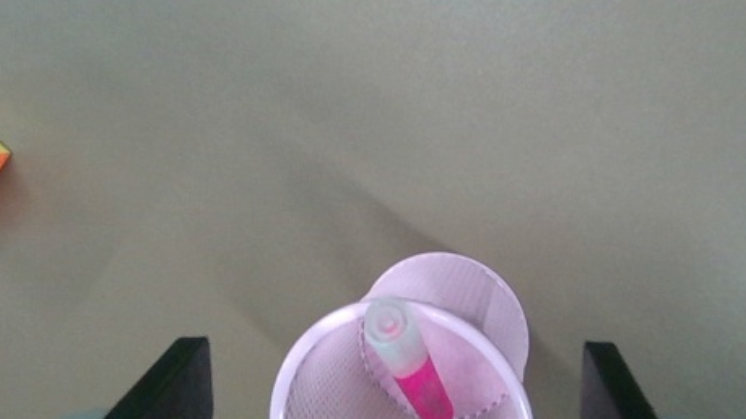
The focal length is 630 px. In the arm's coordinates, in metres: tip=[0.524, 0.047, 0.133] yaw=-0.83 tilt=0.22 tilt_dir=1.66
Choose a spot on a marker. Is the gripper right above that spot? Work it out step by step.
Marker: pixel (390, 328)
Spot straight below the gripper: (425, 340)
Gap right in the image ≈ -0.009 m
Gap up in the image ≈ 0.006 m
Image right, in the arm's axes = (cos(yaw), sin(yaw)) = (cos(-0.83), sin(-0.83)) = (0.675, -0.738)
Image up, in the arm's axes = (-sin(yaw), cos(yaw)) = (0.738, 0.675)
Move = gap right · image right + gap up · image up = -0.009 · (0.675, -0.738) + 0.006 · (0.738, 0.675) = (-0.002, 0.011) m
Target = tip + move = (0.524, 0.047) + (-0.002, 0.011) = (0.522, 0.058) m
Distance to move = √((-0.002)² + 0.011²) = 0.011 m
Lined up (within 0.02 m)? 0.011 < 0.02, so yes
